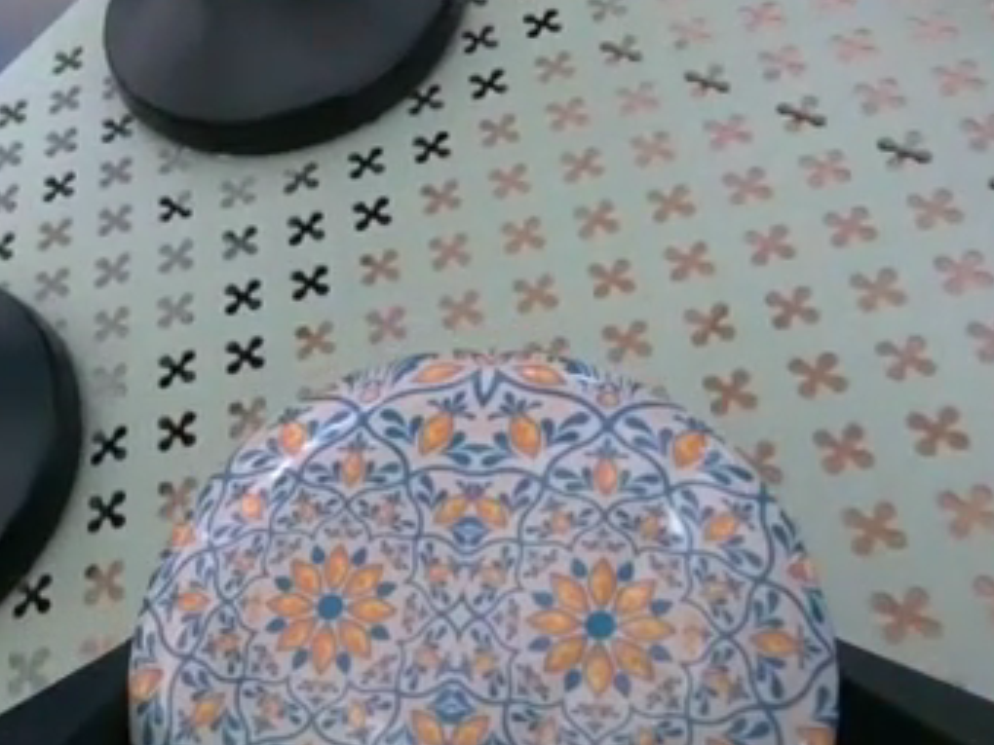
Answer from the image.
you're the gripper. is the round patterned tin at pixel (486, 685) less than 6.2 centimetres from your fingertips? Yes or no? Yes
